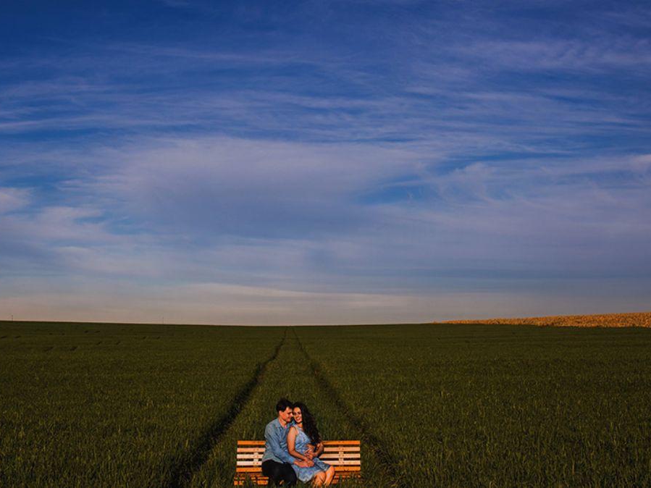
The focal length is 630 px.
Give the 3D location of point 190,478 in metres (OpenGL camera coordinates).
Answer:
(-2.09, -3.65, -9.75)

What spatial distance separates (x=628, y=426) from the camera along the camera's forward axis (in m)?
13.5

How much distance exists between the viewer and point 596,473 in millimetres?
9454

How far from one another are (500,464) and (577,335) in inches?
2243

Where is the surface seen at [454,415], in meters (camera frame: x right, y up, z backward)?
(2.94, -3.93, -14.68)

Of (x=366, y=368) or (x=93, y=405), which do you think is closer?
(x=93, y=405)

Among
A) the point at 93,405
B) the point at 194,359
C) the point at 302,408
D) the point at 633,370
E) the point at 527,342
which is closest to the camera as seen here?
the point at 302,408

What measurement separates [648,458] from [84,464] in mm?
8969

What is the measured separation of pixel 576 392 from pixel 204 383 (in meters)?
12.2

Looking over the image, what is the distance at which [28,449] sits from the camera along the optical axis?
1078cm

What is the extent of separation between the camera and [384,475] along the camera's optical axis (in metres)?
10.1

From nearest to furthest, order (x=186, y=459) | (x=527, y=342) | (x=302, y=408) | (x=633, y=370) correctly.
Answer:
(x=302, y=408) < (x=186, y=459) < (x=633, y=370) < (x=527, y=342)

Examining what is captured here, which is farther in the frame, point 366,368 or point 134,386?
point 366,368

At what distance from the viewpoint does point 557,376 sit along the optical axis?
24.6 m

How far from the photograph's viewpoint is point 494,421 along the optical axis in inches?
548

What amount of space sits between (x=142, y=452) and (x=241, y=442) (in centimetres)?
247

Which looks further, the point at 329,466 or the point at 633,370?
the point at 633,370

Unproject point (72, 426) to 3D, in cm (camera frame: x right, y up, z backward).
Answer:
(-544, -392, -1341)

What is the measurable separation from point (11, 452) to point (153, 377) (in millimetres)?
14223

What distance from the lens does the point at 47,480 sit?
8913mm

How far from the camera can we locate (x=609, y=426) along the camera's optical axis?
536 inches

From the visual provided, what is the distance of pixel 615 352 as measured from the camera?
3768 cm

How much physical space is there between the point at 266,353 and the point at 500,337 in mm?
31548
